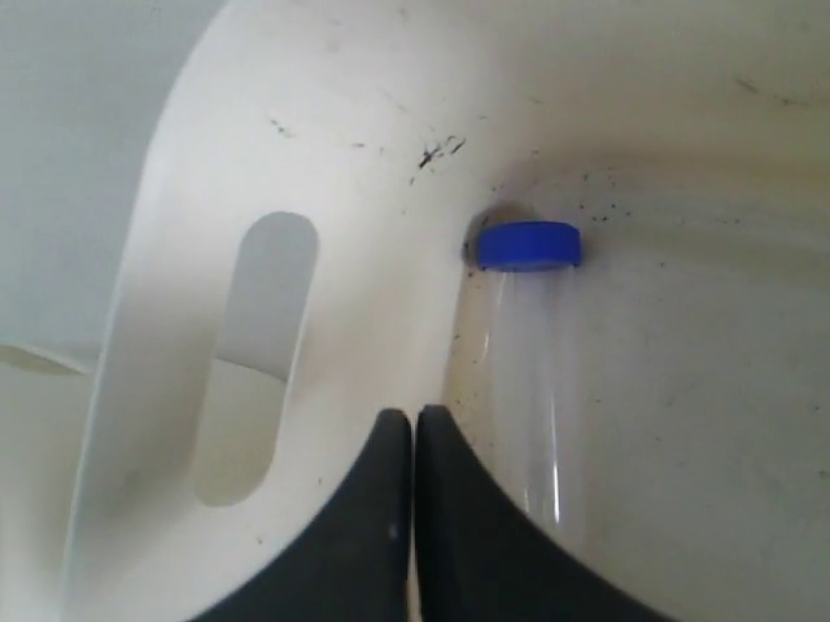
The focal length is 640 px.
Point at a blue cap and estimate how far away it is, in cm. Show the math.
Pixel: (525, 245)
Opposite edges: (477, 246), (580, 246)
Size in pixels = 580 − 477 = 103 px
Physical size ≈ 3.4 cm
Depth = focal length × physical size ÷ size in pixels = 640 × 3.4 ÷ 103 = 21.1 cm
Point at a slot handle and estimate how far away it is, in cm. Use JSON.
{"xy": [253, 357], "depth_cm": 31.3}
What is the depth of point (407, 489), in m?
0.090
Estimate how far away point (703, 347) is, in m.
0.197
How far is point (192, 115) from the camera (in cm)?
13.1
